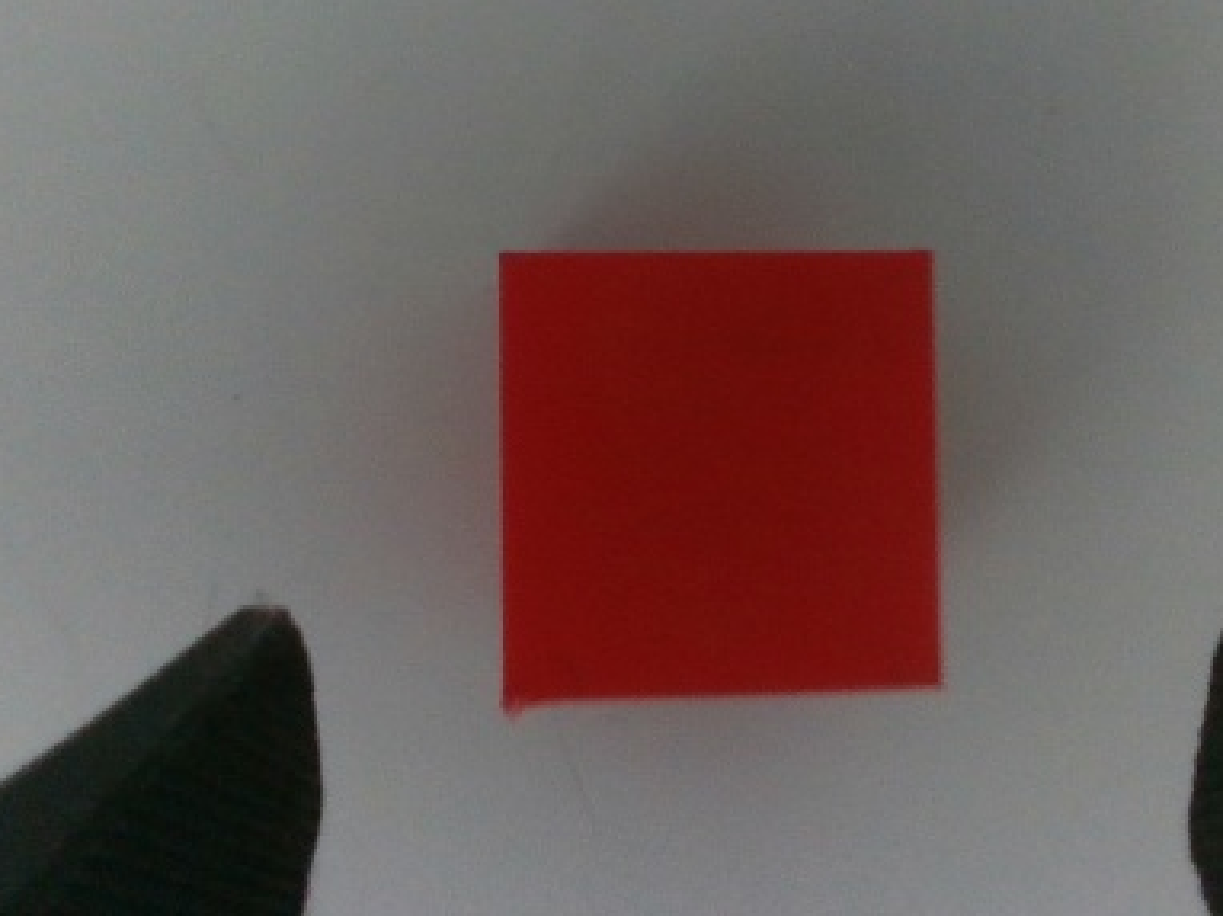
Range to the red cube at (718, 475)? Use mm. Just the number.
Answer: 152
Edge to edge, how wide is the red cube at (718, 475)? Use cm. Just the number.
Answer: 4.6
